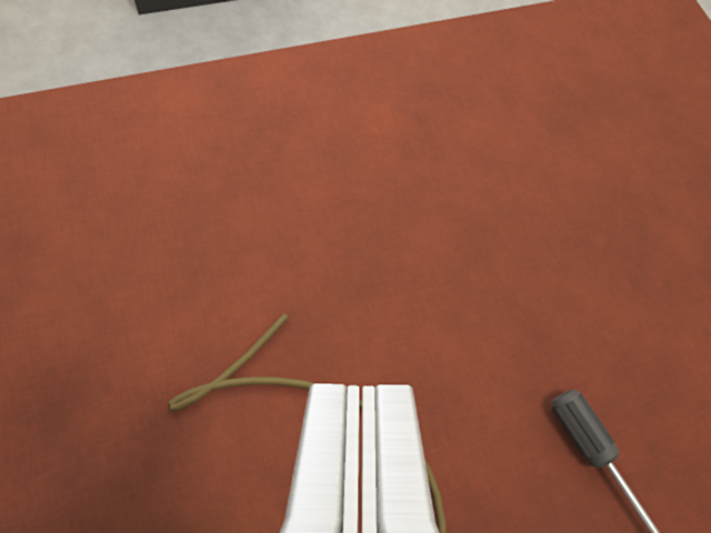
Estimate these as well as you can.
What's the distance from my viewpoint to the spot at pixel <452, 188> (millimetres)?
Roughly 466 millimetres from the viewpoint.

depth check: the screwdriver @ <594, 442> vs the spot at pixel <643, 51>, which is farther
It would be the spot at pixel <643, 51>.

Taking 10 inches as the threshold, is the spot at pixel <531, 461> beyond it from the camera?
Yes

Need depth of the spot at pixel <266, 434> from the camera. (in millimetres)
It's roughly 372 millimetres from the lens.

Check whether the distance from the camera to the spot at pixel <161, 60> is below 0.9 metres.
No

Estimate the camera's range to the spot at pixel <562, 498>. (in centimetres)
The depth is 38.3 centimetres.

